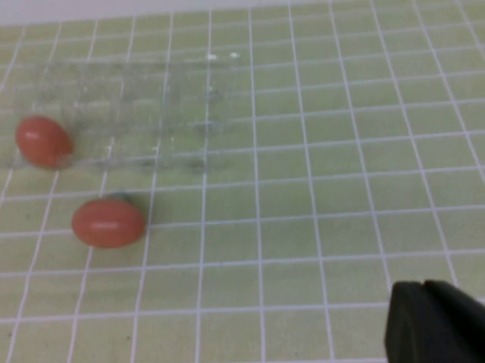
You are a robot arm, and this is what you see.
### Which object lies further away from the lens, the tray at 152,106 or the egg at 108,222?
The tray.

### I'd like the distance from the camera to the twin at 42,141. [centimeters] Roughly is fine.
42 cm.

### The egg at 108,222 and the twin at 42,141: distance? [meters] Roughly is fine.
0.12 m.

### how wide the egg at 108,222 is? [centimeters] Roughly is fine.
4 cm.

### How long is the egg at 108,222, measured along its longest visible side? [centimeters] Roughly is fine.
6 cm.

